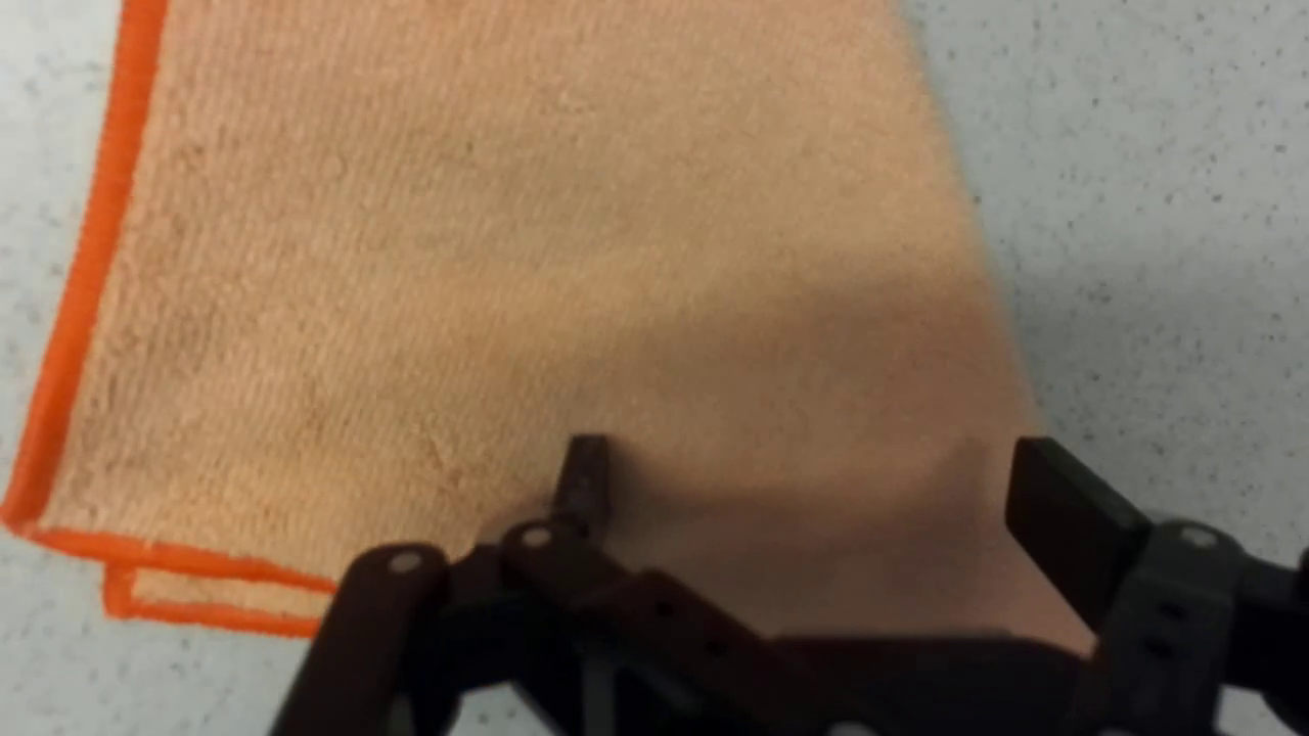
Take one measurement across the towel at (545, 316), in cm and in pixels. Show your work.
Physical size ≈ 19.2 cm
Edge pixels: (60, 309), (1004, 324)
Size in the image = √((1004 − 60)² + (324 − 309)²) = 944 px
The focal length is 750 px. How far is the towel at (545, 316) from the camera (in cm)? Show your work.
Distance from the camera = focal length × physical size / size in the image = 750 × 19.2 / 944 = 15.3 cm
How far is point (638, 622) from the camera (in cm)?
8.9
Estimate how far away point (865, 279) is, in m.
0.163
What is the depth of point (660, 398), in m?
0.159
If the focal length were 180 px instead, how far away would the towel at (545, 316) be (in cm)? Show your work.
Distance from the camera = focal length × physical size / size in the image = 180 × 19.2 / 944 = 3.7 cm
